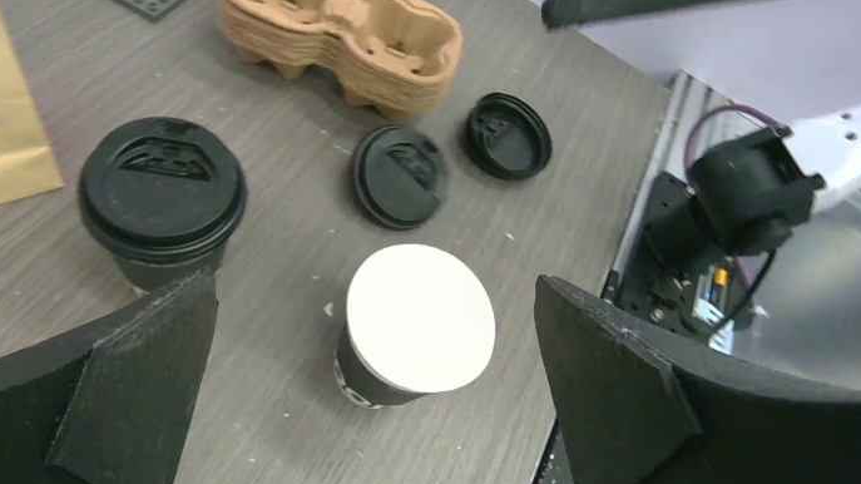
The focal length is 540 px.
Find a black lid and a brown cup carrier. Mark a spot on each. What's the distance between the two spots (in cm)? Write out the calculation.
Black lid: pixel (400, 164), depth: about 45.8 cm
Brown cup carrier: pixel (330, 36), depth: about 45.8 cm
Gap in the image plane: about 12.4 cm
Depth gap = 45.8 - 45.8 = 0.0 cm
Straight-line distance = sqrt(gap in the image plane^2 + depth gap^2) = sqrt(12.4^2 + 0.0^2) = 12.4 cm
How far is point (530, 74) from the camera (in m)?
0.624
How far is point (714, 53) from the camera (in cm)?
68.4
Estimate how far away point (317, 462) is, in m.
0.353
